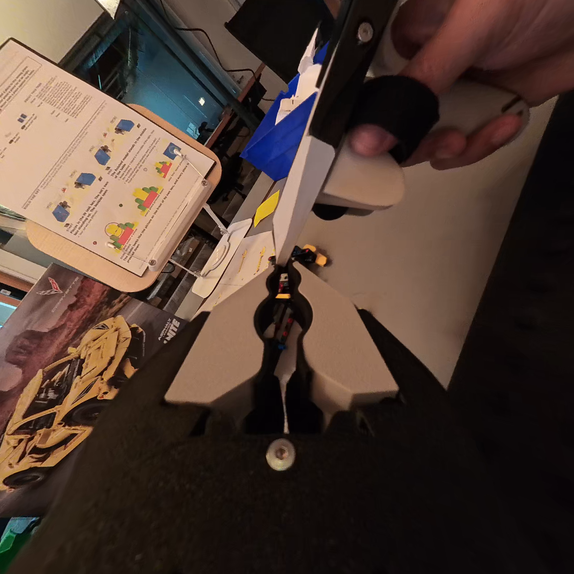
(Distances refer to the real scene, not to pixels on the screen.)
Between point [82, 9] and point [517, 502], the distance is 500.2 centimetres.
The distance between the lens and point [175, 390] is 6.6 centimetres.
The camera depth at point [321, 274] is 29.6 centimetres.
Between point [82, 9] and point [517, 502], the one closer to the camera is point [517, 502].
